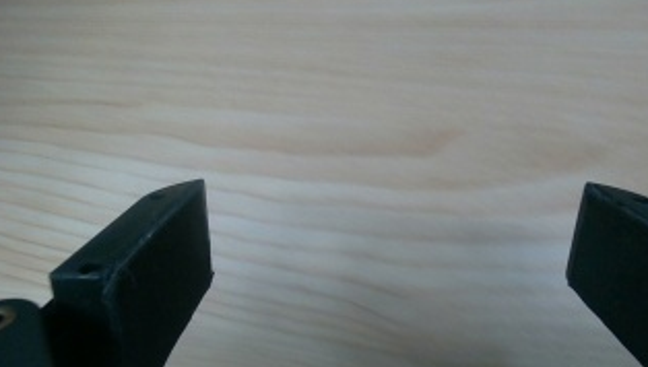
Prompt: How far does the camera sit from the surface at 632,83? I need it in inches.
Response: about 6.6 inches

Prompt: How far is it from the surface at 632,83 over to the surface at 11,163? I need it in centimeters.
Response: about 25.0 centimeters

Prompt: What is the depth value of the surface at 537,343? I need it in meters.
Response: about 0.121 meters

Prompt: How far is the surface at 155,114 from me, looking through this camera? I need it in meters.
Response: about 0.194 meters

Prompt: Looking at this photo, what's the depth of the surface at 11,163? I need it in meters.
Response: about 0.189 meters

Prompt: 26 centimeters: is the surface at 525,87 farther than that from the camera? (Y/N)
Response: N

